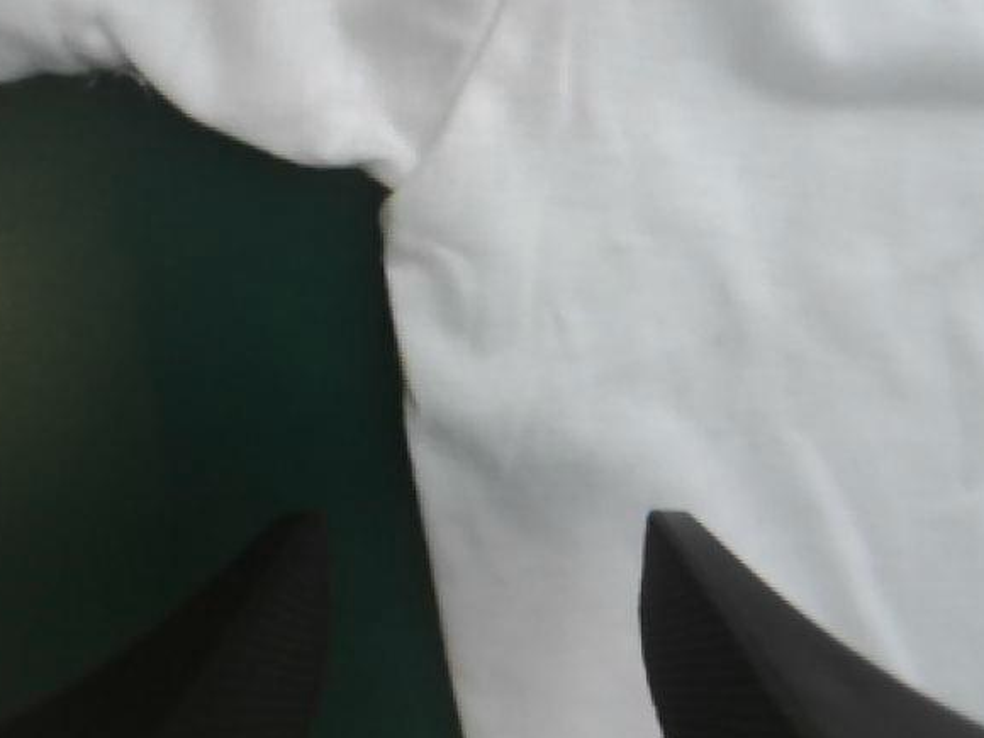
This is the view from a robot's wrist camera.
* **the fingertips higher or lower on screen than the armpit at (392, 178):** lower
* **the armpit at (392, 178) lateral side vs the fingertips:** left
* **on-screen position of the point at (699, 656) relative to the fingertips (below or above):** below
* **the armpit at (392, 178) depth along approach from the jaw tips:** 0.03 m
